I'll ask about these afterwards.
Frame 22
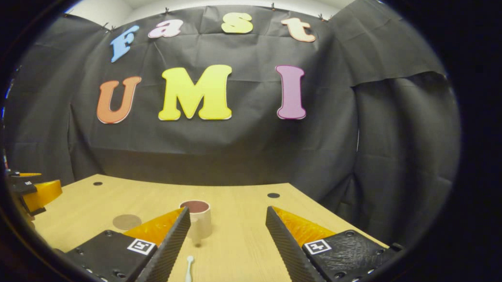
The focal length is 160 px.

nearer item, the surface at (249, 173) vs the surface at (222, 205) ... the surface at (222, 205)
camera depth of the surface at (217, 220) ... 0.405 meters
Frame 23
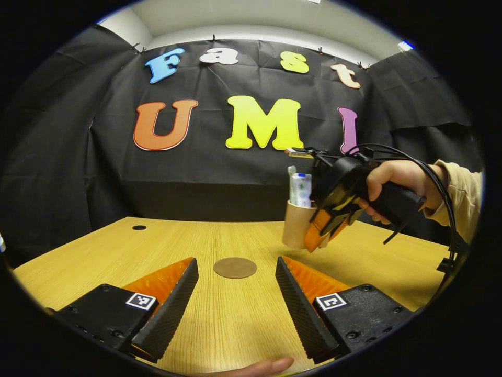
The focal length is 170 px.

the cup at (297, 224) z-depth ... 0.298 meters
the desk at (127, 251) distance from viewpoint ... 0.287 meters
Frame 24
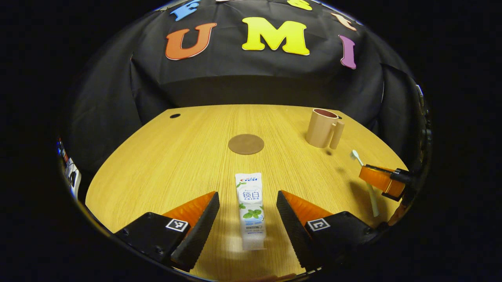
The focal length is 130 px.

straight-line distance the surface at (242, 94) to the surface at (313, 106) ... 0.394 meters
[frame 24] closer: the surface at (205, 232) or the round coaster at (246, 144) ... the surface at (205, 232)
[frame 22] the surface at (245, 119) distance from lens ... 0.701 meters
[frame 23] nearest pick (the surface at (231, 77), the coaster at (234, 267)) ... the coaster at (234, 267)
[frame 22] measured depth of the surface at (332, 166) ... 0.773 meters
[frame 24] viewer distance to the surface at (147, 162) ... 0.234 meters
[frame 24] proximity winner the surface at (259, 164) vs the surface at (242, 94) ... the surface at (259, 164)
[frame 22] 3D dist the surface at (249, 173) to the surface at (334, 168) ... 0.487 meters
